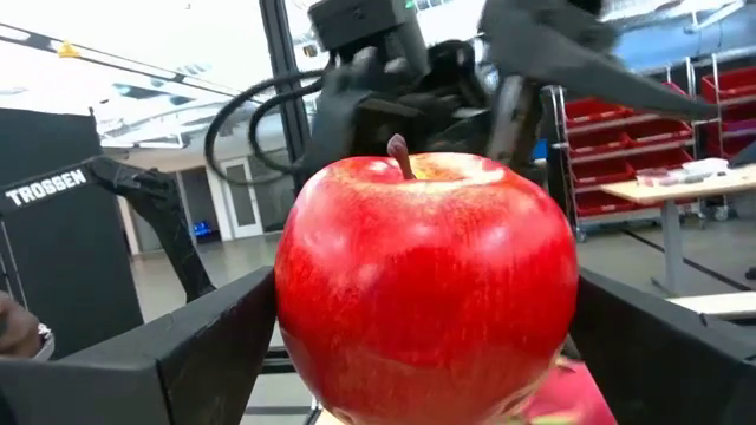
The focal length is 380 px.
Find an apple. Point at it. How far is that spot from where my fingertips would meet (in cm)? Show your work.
Where the fingertips would meet: pixel (416, 279), depth ~ 10.9 cm
Apple: pixel (427, 259), depth ~ 7.6 cm
Ahead = object depth - fingertip depth = 7.6 - 10.9 = -3.3 cm
Right of the fingertips ~ -0.1 cm
Down from the fingertips ~ -1.0 cm
Total distance = sqrt(ahead**2 + right**2 + down**2) = sqrt((-3.3)**2 + (-0.1)**2 + (-1.0)**2) = 3.4 cm
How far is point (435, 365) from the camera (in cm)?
7.7
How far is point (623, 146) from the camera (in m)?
3.58
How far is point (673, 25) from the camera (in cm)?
406.8
